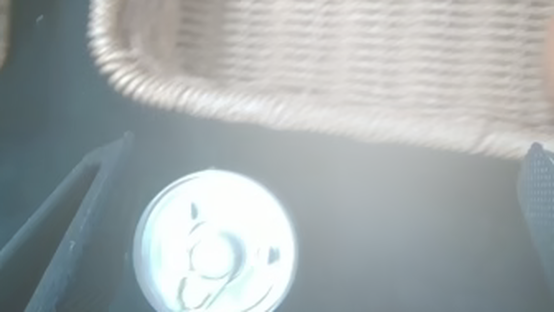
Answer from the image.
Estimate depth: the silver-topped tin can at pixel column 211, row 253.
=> 22 centimeters
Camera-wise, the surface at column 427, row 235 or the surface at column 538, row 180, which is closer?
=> the surface at column 538, row 180
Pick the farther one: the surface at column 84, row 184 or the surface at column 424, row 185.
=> the surface at column 424, row 185
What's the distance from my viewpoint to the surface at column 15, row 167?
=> 26 centimeters
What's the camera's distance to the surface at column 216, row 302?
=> 22 centimeters
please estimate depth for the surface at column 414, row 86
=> 23 centimeters
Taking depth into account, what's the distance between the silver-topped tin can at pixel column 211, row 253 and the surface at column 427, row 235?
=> 10 centimeters
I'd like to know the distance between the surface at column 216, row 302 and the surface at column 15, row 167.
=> 13 centimeters
